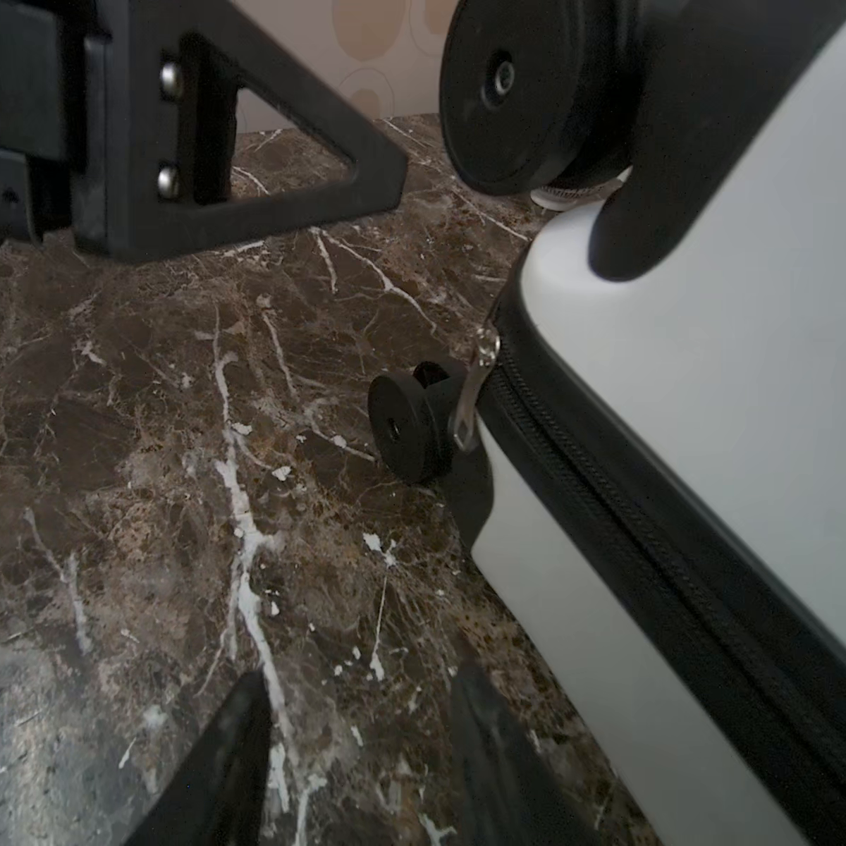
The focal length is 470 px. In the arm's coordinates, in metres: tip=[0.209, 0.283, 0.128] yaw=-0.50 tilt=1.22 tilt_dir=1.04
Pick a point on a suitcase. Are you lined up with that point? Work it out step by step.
Suitcase: at (725, 448)
Where the gripper would land if it went straight down: (332, 789)
Gap right in the picture ≈ 0.078 m
Gap up in the picture ≈ 0.040 m
Picture right, in the arm's axes = (cos(yaw), sin(yaw)) = (cos(-0.50), sin(-0.50)) = (0.878, -0.479)
Picture up, in the arm's axes = (-sin(yaw), cos(yaw)) = (0.479, 0.878)
Move = gap right * picture right + gap up * picture up = 0.078 * (0.878, -0.479) + 0.040 * (0.479, 0.878) = (0.088, -0.002) m
Target = tip + move = (0.209, 0.283) + (0.088, -0.002) = (0.297, 0.281) m
Length of the move = sqrt(0.088^2 + (-0.002)^2) = 0.088 m
Lined up (within 0.02 m)? 0.088 >= 0.02, so no
